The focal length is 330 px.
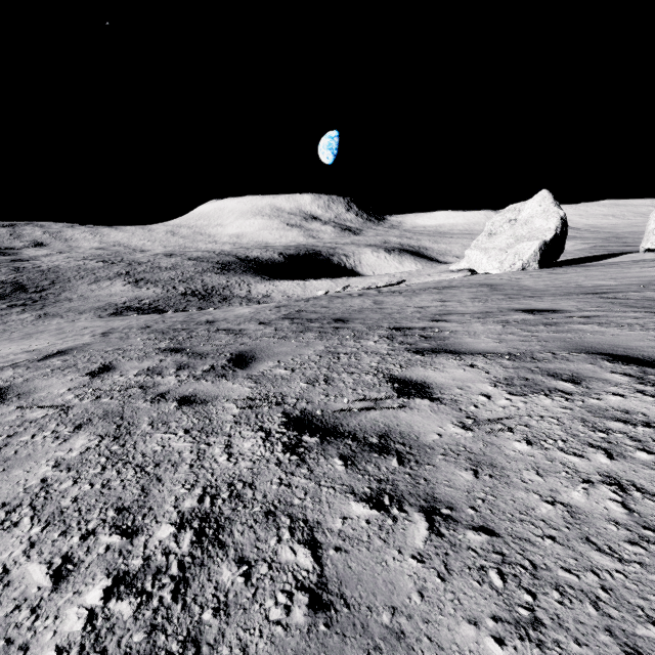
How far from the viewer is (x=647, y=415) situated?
6.66 feet

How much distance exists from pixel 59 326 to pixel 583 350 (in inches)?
701

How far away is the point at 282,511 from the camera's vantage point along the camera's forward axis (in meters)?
1.52

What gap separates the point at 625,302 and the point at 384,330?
15.7ft

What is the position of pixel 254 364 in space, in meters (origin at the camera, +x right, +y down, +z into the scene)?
(-0.91, 0.47, 4.09)

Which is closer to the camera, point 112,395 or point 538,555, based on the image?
point 538,555

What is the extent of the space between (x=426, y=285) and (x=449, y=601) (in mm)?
17532

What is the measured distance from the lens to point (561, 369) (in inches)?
112

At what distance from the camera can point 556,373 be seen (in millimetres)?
2799

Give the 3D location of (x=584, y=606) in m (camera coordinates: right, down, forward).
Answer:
(0.80, 0.87, 1.02)

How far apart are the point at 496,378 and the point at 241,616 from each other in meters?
2.56

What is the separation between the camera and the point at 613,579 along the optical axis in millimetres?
1096

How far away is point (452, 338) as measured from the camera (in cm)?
462

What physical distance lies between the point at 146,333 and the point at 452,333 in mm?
7166

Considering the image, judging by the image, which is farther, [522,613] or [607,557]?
[607,557]

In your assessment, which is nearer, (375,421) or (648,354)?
(375,421)

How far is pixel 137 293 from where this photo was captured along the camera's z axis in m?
56.6

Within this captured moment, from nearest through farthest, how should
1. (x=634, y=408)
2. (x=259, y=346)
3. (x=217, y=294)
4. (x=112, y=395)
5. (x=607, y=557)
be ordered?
(x=607, y=557), (x=634, y=408), (x=112, y=395), (x=259, y=346), (x=217, y=294)

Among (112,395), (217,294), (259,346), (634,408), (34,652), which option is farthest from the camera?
(217,294)

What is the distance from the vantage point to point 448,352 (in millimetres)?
3758

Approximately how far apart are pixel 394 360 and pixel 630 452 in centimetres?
215

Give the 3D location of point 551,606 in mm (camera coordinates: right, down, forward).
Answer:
(701, 874, 1026)

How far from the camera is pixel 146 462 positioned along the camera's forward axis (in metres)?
2.03
